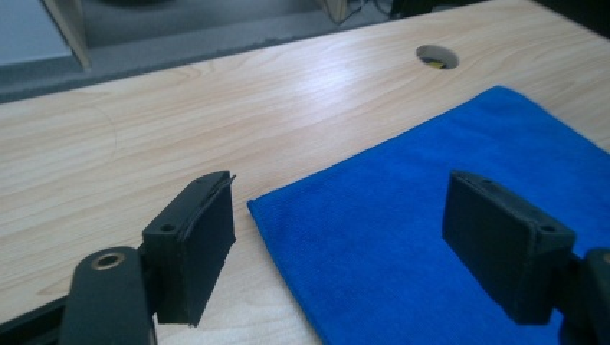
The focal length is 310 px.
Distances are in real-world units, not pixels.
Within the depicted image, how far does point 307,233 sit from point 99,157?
168mm

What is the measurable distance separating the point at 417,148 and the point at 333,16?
4.979 ft

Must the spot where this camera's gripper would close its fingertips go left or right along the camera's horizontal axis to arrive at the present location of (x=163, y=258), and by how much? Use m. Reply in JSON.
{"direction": "left", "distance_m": 0.040}

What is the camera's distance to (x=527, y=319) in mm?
71

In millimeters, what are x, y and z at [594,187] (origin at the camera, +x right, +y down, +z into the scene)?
(232, 12, 248)

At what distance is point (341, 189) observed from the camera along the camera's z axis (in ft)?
0.75

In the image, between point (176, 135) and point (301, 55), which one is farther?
point (301, 55)

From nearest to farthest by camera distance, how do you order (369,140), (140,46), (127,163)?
(127,163), (369,140), (140,46)

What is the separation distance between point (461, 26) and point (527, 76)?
0.365 feet

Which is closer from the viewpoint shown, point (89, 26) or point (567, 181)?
point (567, 181)

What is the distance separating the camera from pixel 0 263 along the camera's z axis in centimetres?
18.3

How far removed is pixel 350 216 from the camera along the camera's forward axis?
8.45 inches

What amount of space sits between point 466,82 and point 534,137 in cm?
8.7

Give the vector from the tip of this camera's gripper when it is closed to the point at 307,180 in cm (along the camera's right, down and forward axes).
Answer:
(-0.8, -0.2, 11.7)

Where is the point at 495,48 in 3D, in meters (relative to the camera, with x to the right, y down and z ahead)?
(0.230, -0.151, 0.374)

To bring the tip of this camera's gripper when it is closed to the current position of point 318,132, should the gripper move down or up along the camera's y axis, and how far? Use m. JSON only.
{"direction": "up", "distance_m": 0.041}

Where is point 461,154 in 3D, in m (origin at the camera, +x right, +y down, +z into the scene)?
(0.129, -0.015, 0.258)

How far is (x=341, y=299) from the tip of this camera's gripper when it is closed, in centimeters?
9.5

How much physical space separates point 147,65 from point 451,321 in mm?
1373

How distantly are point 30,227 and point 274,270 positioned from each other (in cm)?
15.8

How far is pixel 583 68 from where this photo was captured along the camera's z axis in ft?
1.19

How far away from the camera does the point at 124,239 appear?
19.7 centimetres

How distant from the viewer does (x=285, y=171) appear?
0.782ft

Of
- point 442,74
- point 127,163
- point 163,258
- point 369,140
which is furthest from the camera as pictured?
point 442,74

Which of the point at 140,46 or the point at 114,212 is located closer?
the point at 114,212

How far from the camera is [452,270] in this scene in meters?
0.20

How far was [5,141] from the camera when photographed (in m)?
0.24
